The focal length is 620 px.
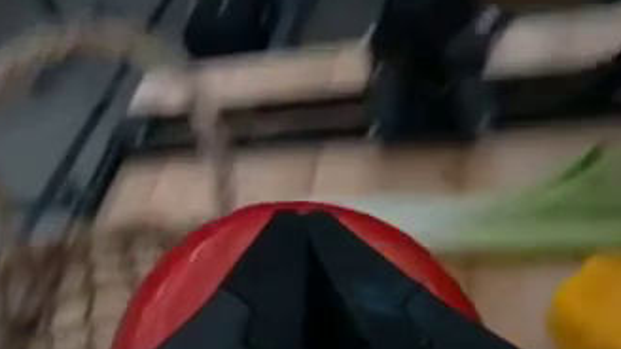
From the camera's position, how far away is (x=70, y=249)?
32.1 centimetres

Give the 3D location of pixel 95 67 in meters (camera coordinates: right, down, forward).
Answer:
(-1.019, -0.505, 2.793)

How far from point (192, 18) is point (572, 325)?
2.178m

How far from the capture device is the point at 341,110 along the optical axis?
69.1 centimetres

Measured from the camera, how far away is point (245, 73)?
2.642 feet

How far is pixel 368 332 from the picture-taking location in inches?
2.68

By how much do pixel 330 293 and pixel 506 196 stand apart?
48.4 centimetres

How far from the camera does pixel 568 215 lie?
1.701 feet

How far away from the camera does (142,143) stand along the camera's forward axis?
2.373 ft

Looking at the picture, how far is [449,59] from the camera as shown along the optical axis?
61.3cm

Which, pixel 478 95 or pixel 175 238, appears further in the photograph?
pixel 478 95

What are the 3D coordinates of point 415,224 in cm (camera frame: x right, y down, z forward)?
(8.6, 4.1, 52.5)

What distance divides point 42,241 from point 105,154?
42.9 centimetres

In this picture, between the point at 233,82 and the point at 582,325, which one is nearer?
the point at 582,325

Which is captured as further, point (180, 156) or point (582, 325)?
point (180, 156)

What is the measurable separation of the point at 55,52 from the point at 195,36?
81.88 inches

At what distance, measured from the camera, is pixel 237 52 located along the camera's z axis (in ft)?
7.109
